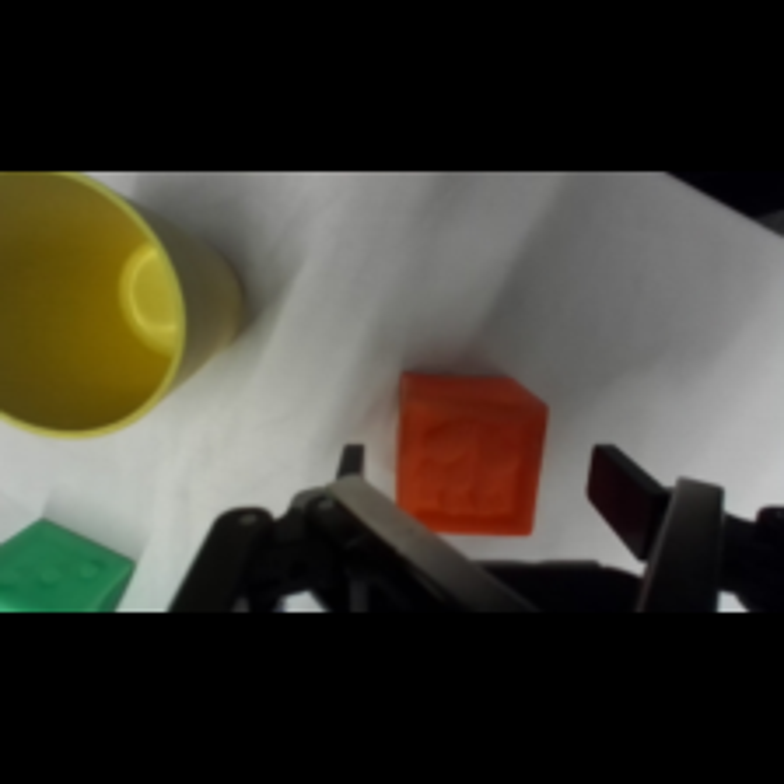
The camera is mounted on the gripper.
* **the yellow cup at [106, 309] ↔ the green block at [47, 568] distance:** 13.0 centimetres
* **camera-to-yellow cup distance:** 18.7 centimetres
